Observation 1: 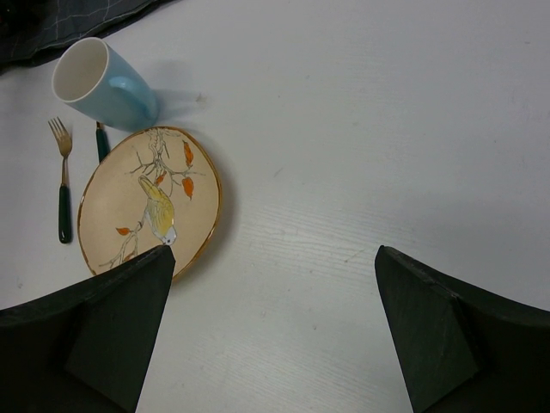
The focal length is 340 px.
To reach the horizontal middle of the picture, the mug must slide right.
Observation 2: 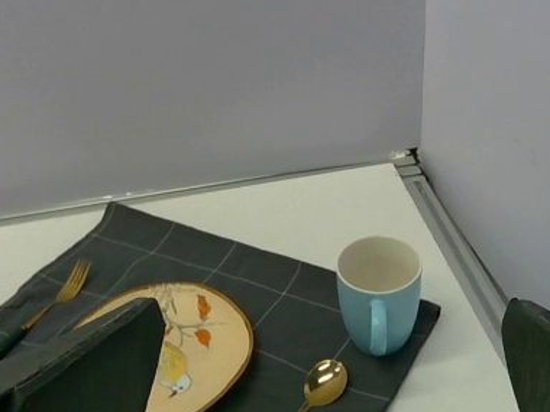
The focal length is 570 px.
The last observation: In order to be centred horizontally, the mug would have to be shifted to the left.
